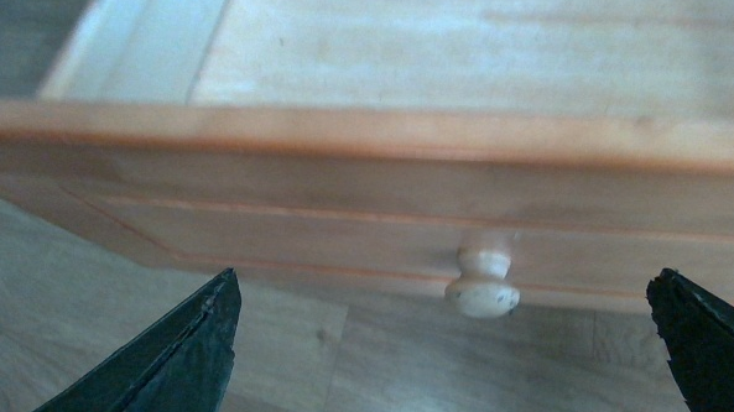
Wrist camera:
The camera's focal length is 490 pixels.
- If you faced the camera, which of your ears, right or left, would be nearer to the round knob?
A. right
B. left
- B.
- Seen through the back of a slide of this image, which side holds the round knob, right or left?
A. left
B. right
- A.
